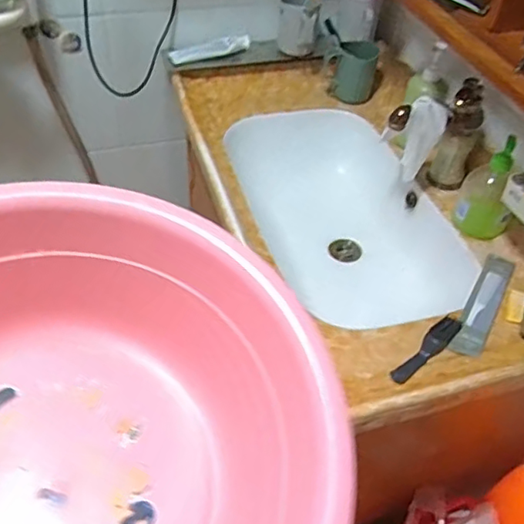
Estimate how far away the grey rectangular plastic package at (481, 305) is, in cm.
82.6
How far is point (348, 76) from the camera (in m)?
1.145
